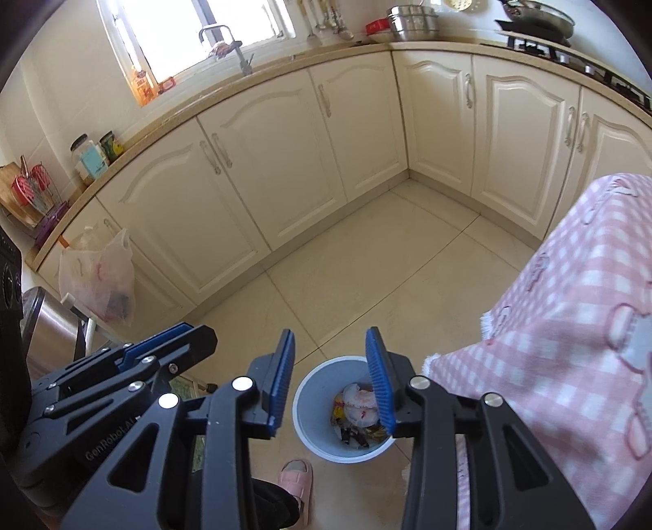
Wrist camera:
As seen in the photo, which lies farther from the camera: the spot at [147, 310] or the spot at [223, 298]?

The spot at [223, 298].

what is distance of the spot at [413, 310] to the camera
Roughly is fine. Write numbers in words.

Thirty-three inches.

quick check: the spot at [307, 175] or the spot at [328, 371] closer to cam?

The spot at [328, 371].

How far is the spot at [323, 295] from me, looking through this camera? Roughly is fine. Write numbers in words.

Thirty-eight inches.

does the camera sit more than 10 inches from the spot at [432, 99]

Yes.

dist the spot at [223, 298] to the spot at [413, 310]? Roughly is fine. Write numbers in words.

Thirty-two inches.

